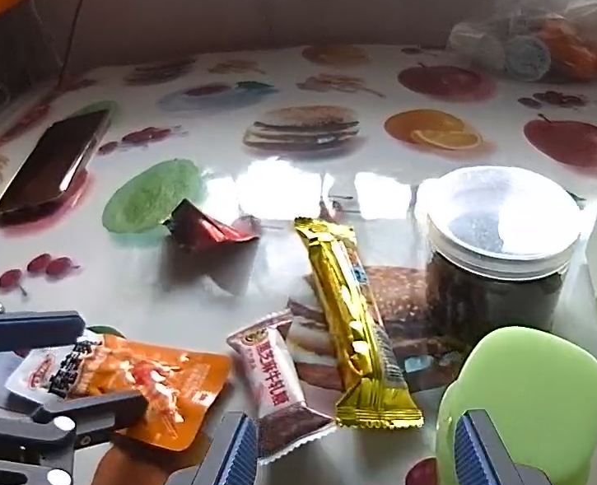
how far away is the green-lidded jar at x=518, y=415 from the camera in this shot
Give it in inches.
Approx. 5 inches.
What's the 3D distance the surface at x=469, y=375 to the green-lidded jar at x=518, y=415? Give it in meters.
Approx. 0.02 meters.
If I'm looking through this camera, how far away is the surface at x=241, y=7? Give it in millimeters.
Approx. 597 millimeters.
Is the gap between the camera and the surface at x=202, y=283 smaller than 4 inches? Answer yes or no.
No.
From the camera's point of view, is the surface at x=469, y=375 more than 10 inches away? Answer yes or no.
No.
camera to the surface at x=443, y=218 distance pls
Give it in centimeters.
Approx. 20 centimeters.
